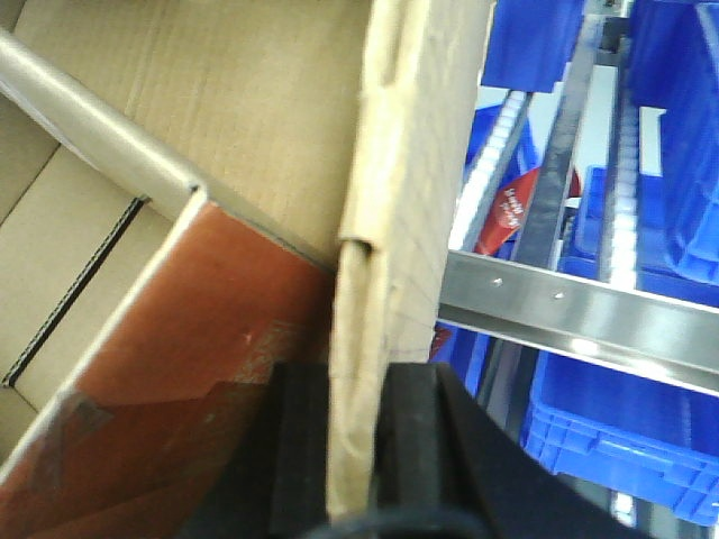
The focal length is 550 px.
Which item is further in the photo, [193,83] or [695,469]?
[695,469]

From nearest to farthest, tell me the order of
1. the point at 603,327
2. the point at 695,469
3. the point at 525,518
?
the point at 525,518, the point at 603,327, the point at 695,469

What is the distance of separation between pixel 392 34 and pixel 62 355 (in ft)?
0.894

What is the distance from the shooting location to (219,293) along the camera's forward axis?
0.371 ft

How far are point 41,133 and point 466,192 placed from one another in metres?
0.472

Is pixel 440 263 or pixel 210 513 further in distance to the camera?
pixel 440 263

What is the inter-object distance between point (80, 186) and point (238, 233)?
261mm

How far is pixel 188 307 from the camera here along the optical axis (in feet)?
0.340

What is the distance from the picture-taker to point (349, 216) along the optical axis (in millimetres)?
87

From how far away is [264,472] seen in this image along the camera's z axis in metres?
0.081

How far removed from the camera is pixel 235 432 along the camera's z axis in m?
0.153

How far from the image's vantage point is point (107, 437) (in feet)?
0.330

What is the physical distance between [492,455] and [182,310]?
0.059 meters

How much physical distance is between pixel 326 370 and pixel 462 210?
1.831 ft

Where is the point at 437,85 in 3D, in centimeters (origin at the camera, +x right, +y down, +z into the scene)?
(1.6, -3.5, 11.7)

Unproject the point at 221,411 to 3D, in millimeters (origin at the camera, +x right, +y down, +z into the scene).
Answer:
(-34, 39, 137)

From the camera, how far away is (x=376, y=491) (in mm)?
83

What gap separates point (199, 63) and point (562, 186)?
0.444 meters

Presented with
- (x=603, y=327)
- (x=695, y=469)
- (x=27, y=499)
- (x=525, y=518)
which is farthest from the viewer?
(x=695, y=469)

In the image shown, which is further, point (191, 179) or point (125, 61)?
point (125, 61)

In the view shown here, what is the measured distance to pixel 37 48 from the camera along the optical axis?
13.17 inches

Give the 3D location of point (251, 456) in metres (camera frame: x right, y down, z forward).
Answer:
(-0.016, 0.031, 0.084)

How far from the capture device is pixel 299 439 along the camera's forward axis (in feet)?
0.279
